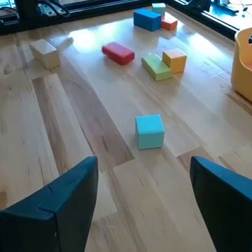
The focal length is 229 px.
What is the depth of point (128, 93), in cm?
35.5
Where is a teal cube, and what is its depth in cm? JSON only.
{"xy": [149, 131], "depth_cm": 25.8}
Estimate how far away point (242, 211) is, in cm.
6.7
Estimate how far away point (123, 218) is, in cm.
21.8
